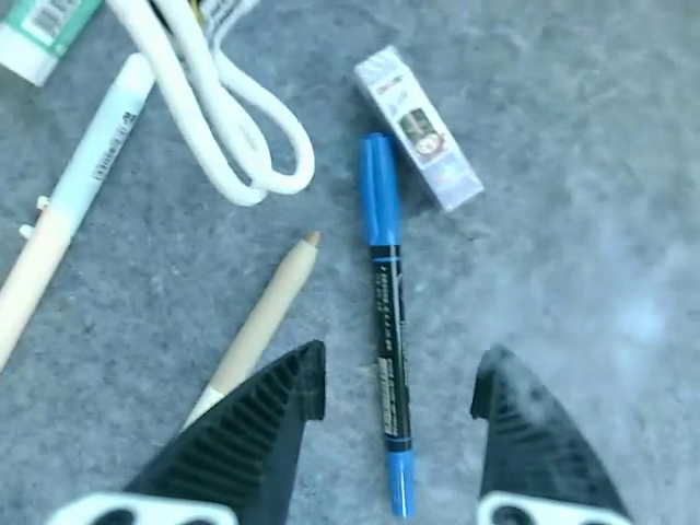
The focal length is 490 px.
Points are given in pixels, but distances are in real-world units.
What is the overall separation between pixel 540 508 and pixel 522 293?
0.394 ft

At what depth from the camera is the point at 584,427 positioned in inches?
7.44

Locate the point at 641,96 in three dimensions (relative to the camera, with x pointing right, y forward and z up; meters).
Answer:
(0.107, 0.190, 0.064)

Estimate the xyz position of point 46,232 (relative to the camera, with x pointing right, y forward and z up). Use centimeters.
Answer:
(-11.3, 17.7, 1.1)

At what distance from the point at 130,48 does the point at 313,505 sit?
0.187 metres

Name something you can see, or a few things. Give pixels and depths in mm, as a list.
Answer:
- blue marker (386, 318): 178 mm
- beige pencil (263, 318): 180 mm
- white pen (76, 186): 180 mm
- small eraser box (418, 128): 174 mm

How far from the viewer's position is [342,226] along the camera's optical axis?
0.188 metres

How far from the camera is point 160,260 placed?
7.36 inches

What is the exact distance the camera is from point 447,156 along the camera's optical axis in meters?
0.174

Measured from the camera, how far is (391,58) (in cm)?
17.5

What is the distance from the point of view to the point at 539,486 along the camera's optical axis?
80 mm

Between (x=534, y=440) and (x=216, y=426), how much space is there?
0.197ft

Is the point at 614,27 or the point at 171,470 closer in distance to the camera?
the point at 171,470

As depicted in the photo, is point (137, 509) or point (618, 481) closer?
point (137, 509)

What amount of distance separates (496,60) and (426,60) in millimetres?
27

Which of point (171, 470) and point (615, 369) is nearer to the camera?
point (171, 470)

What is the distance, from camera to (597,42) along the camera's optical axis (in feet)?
0.624

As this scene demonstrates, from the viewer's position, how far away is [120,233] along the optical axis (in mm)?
187
